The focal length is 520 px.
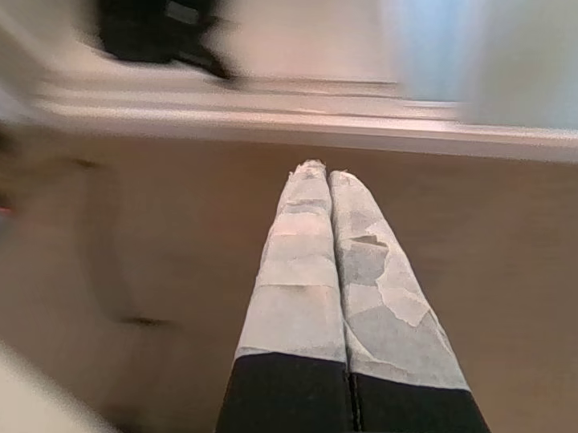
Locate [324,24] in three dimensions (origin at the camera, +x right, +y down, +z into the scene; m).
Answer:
(0.071, -0.385, 1.029)

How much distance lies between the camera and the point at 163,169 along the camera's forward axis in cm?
108.9

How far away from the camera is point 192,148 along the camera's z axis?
3.579 feet

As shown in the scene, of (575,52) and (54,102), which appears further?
(54,102)

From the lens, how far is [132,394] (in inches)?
36.84

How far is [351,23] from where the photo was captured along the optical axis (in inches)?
40.08

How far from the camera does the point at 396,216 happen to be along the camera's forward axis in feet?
3.09

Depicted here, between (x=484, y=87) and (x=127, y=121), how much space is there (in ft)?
2.35

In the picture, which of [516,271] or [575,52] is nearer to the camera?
[575,52]

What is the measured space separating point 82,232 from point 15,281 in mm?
175

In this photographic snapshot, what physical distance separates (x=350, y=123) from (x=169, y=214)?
407mm

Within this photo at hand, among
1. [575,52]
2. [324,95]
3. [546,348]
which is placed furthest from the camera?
[324,95]

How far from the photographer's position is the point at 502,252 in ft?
2.92

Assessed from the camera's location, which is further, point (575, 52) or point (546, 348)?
point (546, 348)

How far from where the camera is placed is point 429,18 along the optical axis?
704 millimetres

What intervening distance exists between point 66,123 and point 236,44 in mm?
434

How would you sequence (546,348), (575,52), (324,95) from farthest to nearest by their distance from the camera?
(324,95) → (546,348) → (575,52)

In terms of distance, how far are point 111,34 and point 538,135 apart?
840mm

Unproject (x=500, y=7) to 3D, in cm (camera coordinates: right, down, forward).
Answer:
(25.2, -24.9, 61.3)

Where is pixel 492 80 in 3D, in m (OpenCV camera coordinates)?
(0.294, -0.197, 0.747)

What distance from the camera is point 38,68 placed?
110.5 cm

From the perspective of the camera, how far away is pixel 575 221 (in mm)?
883

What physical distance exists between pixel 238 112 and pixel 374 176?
29.3 cm
